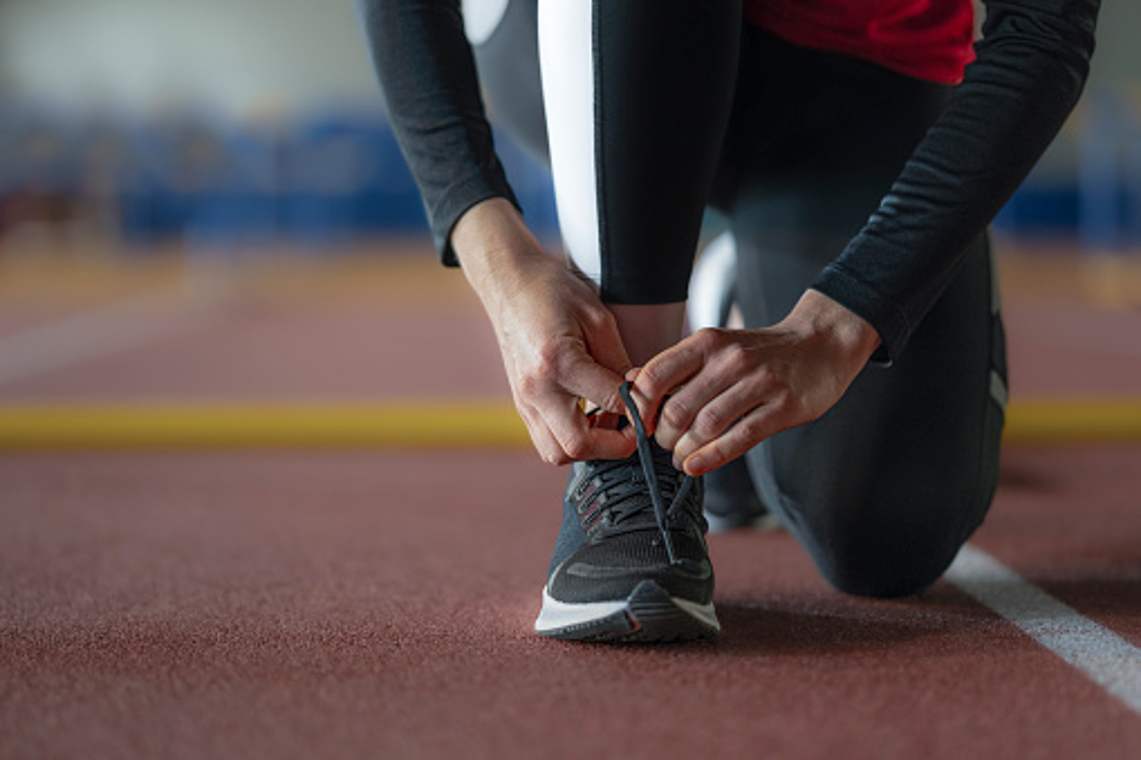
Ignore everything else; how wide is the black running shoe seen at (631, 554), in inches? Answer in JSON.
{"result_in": 3.7}
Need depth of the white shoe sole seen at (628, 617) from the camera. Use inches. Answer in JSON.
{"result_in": 41.2}
